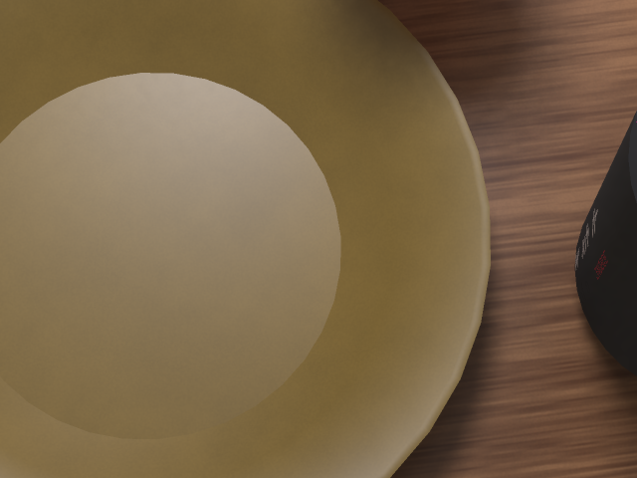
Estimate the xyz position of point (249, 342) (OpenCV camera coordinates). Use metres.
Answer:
(-0.022, 0.032, 0.546)

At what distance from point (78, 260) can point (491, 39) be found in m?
0.154

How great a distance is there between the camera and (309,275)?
1.814ft

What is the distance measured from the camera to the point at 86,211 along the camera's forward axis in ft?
1.834

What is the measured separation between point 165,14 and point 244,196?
66 millimetres

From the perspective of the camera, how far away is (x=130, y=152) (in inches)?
22.25

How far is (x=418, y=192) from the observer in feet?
1.804

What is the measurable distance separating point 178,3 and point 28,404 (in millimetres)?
139

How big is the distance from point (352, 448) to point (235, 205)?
0.090 m

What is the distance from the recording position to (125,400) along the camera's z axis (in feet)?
1.772

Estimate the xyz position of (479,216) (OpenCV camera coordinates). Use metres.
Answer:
(0.049, -0.007, 0.539)

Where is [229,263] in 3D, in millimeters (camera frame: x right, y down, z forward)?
(-28, 8, 554)

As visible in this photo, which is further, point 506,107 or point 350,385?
point 506,107

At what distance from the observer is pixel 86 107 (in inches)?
22.44

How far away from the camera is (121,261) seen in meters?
0.554

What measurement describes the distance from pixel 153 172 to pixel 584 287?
14.1 cm

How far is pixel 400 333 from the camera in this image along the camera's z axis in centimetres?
53.7

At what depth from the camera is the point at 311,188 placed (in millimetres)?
562

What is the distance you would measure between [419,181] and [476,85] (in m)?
0.047
